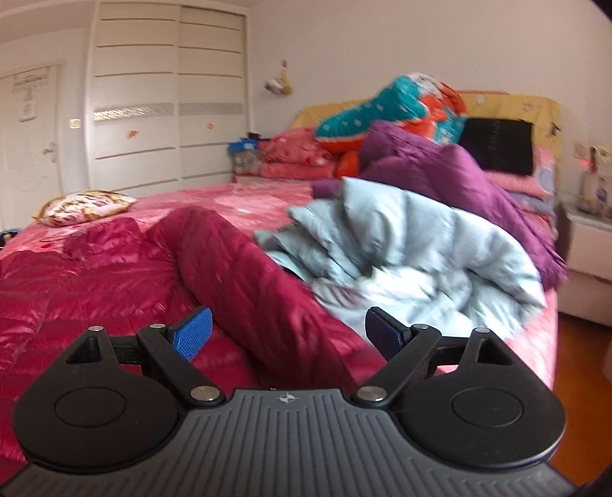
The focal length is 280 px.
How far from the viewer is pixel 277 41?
6.910ft

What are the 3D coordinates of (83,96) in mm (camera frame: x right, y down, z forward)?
(-1723, -1224, 1510)

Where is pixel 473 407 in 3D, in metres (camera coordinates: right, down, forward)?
(0.038, 0.034, 0.047)

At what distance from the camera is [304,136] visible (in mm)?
1429

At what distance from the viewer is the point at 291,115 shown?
222.8 centimetres

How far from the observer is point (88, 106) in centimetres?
157.1

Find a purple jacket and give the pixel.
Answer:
(440, 172)

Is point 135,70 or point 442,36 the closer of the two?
point 442,36

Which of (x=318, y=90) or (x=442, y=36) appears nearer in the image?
(x=442, y=36)

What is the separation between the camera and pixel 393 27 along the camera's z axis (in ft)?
4.437

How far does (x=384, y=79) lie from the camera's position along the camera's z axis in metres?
1.546

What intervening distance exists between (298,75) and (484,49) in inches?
59.09

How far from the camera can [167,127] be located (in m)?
2.092

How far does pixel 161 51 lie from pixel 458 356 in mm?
2781

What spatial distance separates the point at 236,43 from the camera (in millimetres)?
2244

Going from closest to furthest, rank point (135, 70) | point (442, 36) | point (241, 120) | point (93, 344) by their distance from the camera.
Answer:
point (93, 344), point (442, 36), point (135, 70), point (241, 120)

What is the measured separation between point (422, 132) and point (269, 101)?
6.207 ft

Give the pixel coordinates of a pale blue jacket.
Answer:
(402, 252)
